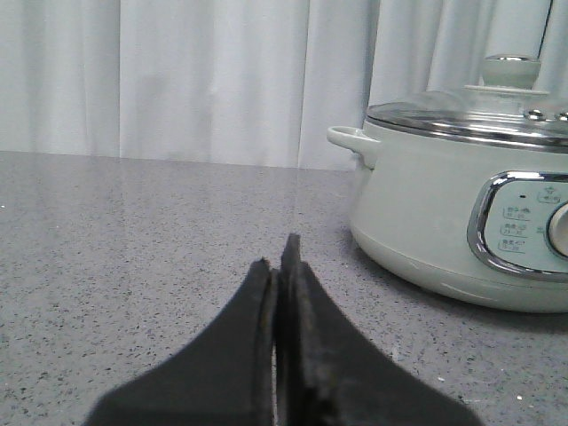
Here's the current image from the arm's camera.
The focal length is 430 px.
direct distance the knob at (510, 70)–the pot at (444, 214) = 15 centimetres
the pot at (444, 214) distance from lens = 31 centimetres
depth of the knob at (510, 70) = 37 centimetres
